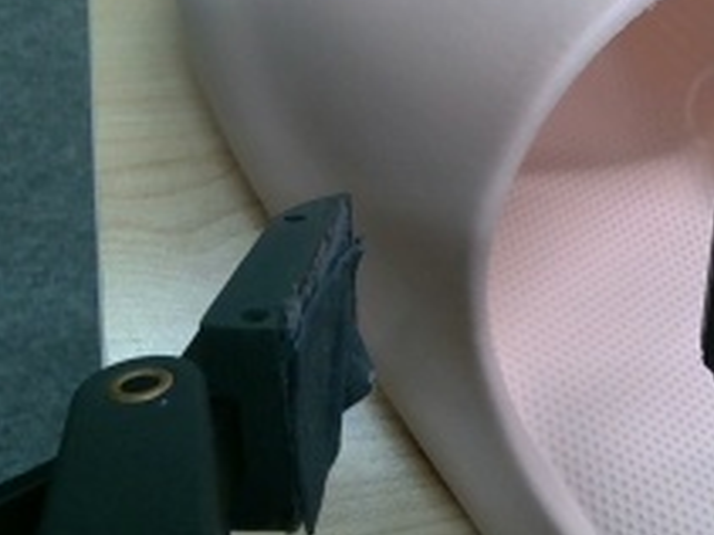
Between the surface at (560, 431) and the surface at (45, 364), what's closest to the camera? Return JSON.
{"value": "surface at (560, 431)"}

How much farther into the scene does the surface at (120, 93) lie than the surface at (397, 198), in centimeters? Return JSON.
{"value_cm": 6}

Nearer to camera: the surface at (404, 506), or the surface at (428, 170)? Return JSON.
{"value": "surface at (428, 170)"}

If you stretched a string from the surface at (404, 506) straight to the surface at (428, 170), how long would it be, in centimeters? Return JSON.
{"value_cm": 7}

i need the depth for the surface at (86, 299)
Use centimeters. Return JSON.
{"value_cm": 84}

